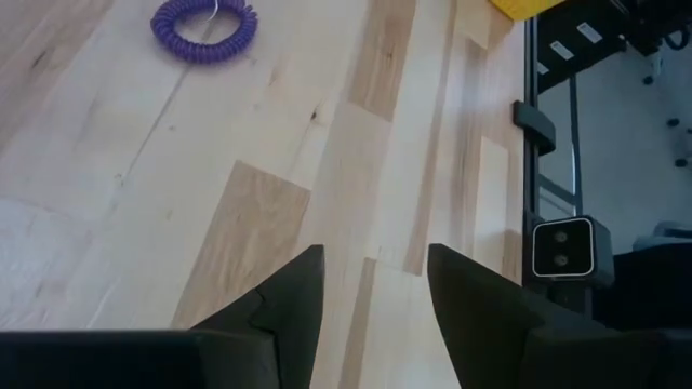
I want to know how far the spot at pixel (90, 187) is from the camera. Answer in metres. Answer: approximately 0.157 m
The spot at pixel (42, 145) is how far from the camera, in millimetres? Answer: approximately 153 mm
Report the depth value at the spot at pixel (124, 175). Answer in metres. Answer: approximately 0.164 m
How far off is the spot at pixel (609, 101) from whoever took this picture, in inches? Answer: approximately 98.3 in
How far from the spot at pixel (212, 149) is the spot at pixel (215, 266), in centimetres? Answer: approximately 6.2 cm
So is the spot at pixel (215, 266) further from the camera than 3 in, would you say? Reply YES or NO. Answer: YES
